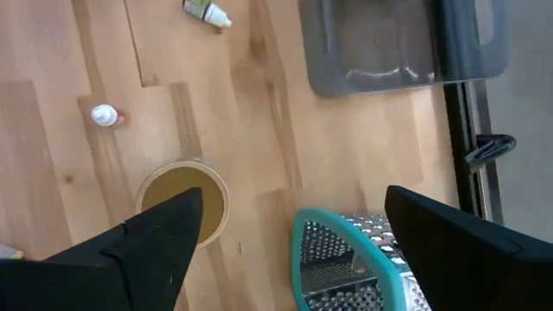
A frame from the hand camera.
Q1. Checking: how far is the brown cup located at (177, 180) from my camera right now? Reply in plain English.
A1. It's roughly 178 millimetres from the lens.

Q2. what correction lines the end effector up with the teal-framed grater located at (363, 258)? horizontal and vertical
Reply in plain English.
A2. Just 52 millimetres to the right and 82 millimetres down.

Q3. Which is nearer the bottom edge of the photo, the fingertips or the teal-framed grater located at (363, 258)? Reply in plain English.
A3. The teal-framed grater located at (363, 258) is closer to the bottom edge than the fingertips.

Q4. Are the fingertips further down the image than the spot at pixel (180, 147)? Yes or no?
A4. Yes.

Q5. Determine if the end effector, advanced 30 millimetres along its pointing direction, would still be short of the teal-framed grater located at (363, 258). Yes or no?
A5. yes

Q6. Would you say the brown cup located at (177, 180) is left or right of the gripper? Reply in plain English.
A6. Hmm, left.

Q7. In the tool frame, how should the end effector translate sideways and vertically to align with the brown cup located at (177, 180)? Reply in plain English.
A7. To center the brown cup located at (177, 180) on the tool axis, the gripper moves 72 millimetres to the left and 23 millimetres down.

